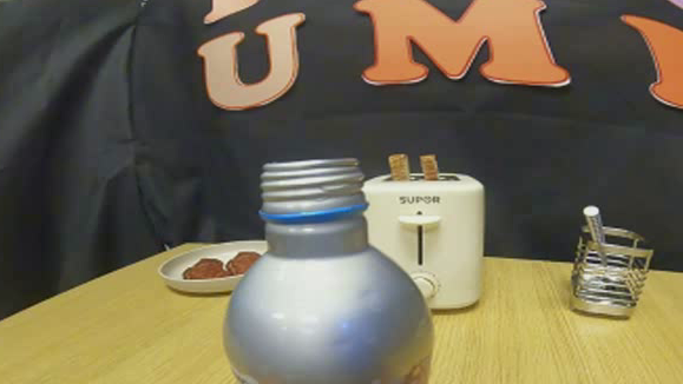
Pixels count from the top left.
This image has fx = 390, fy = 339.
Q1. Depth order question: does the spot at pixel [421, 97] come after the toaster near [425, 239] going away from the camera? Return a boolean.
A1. True

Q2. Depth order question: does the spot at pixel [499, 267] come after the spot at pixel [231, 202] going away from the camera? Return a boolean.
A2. False

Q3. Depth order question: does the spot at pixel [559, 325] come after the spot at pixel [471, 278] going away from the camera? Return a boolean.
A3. False

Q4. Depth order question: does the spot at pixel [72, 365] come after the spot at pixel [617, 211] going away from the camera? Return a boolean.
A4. False

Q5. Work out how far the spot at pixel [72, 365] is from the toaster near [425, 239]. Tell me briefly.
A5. About 39.4 cm.

